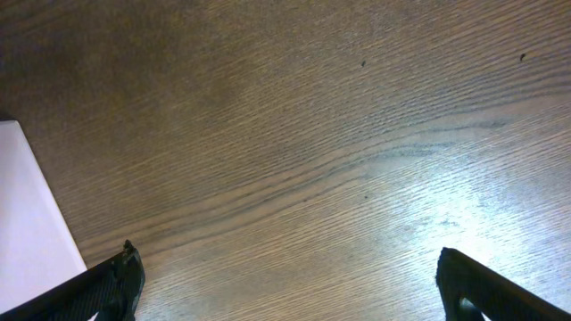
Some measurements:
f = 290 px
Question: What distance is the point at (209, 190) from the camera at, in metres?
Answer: 0.201

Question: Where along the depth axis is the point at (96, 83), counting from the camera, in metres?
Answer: 0.183

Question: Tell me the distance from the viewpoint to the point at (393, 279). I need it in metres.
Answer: 0.221

